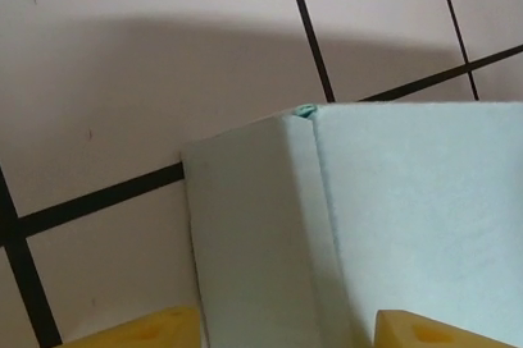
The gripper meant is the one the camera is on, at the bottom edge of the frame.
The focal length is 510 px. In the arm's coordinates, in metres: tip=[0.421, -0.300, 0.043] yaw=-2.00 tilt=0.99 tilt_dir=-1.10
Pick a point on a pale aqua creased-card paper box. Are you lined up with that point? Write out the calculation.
Pale aqua creased-card paper box: pixel (445, 213)
Going straight down, the gripper lands at: (287, 333)
Gap right in the picture: about 0.039 m
Gap up in the picture: about 0.025 m
Picture right, in the arm's axes = (cos(yaw), sin(yaw)) = (cos(-2.00), sin(-2.00)) = (-0.416, -0.909)
Picture up, in the arm's axes = (-sin(yaw), cos(yaw)) = (0.909, -0.416)
Move = gap right * picture right + gap up * picture up = 0.039 * (-0.416, -0.909) + 0.025 * (0.909, -0.416) = (0.007, -0.046) m
New position = tip + move = (0.421, -0.300) + (0.007, -0.046) = (0.428, -0.346) m
Length of the move = sqrt(0.007^2 + (-0.046)^2) = 0.047 m
Lined up (within 0.02 m)? 0.047 >= 0.02, so no
